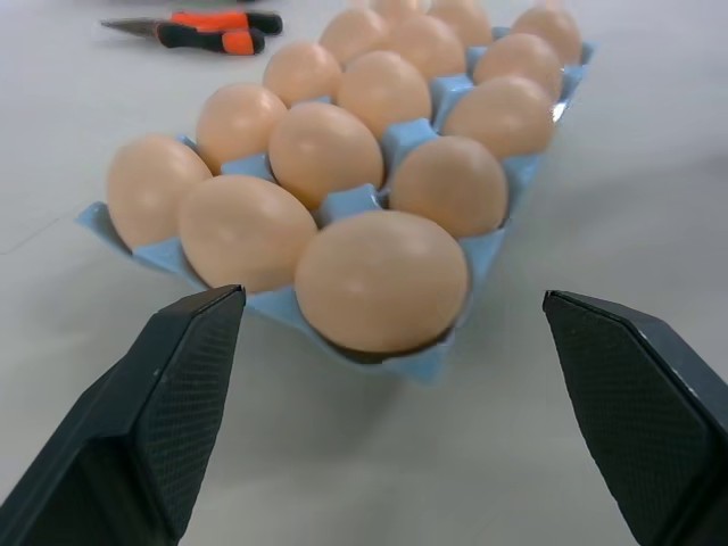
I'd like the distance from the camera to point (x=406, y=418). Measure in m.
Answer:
0.137
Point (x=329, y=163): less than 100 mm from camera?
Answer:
No.
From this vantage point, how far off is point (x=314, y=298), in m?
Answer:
0.121
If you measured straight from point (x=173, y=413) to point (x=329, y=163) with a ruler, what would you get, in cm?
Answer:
11.2
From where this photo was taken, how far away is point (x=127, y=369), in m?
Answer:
0.063
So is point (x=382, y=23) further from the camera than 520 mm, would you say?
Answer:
No.
